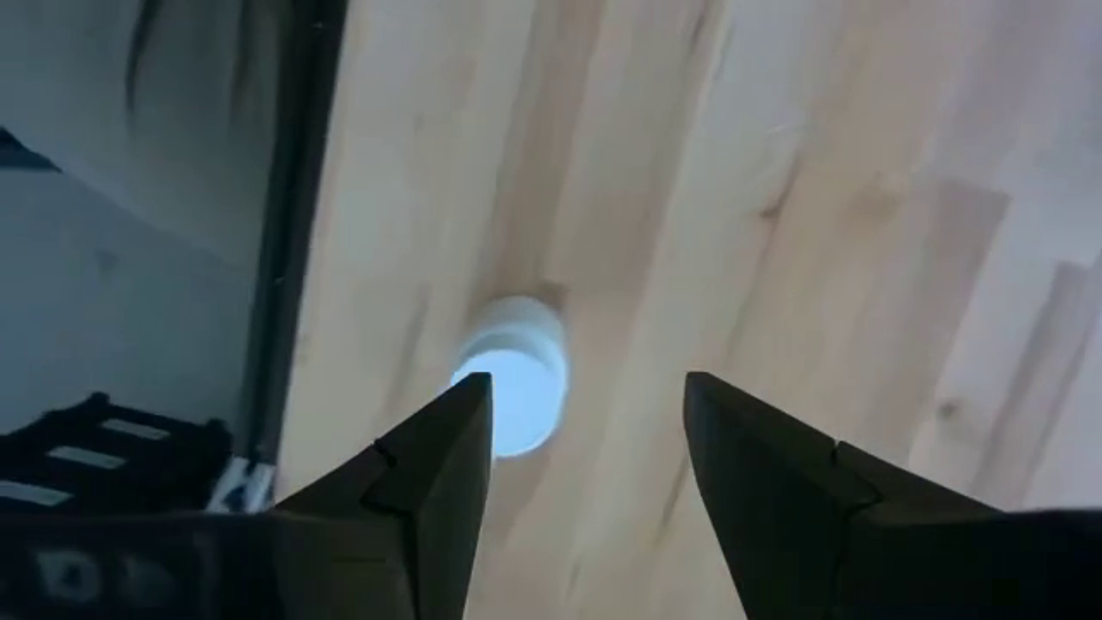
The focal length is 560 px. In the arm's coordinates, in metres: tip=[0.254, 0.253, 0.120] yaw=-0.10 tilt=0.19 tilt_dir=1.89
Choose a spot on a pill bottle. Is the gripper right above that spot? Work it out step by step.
Pill bottle: pixel (512, 378)
Where the gripper would land: (599, 297)
Gap right in the image: about -0.026 m
Gap up in the image: about -0.013 m
Image right, in the arm's axes = (cos(yaw), sin(yaw)) = (cos(-0.10), sin(-0.10)) = (0.995, -0.100)
Image up, in the arm's axes = (-sin(yaw), cos(yaw)) = (0.100, 0.995)
Move = gap right * image right + gap up * image up = -0.026 * (0.995, -0.100) + (-0.013) * (0.100, 0.995) = (-0.027, -0.010) m
Target = tip + move = (0.254, 0.253) + (-0.027, -0.010) = (0.227, 0.243) m
Distance to move = sqrt((-0.027)^2 + (-0.010)^2) = 0.029 m
Lined up (within 0.02 m)? 0.029 >= 0.02, so no
